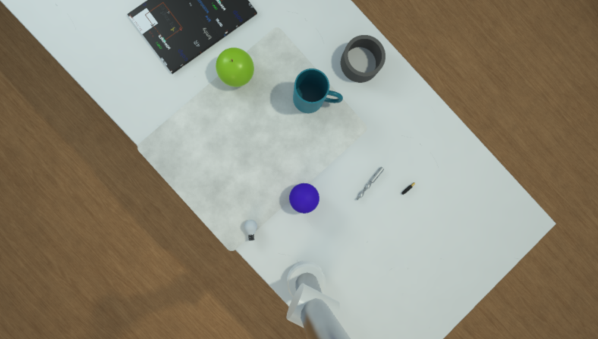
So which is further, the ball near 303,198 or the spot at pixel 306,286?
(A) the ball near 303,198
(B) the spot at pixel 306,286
A
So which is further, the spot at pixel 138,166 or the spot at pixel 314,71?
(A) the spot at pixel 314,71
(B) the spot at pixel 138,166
B
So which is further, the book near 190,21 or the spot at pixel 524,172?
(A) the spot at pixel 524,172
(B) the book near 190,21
A
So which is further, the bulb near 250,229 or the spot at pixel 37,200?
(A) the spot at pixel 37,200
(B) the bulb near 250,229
A
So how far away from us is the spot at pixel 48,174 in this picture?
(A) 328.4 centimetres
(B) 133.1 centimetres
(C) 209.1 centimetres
B
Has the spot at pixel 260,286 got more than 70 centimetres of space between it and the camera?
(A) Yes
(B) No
A
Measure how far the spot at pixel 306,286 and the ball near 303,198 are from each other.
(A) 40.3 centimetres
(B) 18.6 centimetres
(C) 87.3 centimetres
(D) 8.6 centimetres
B
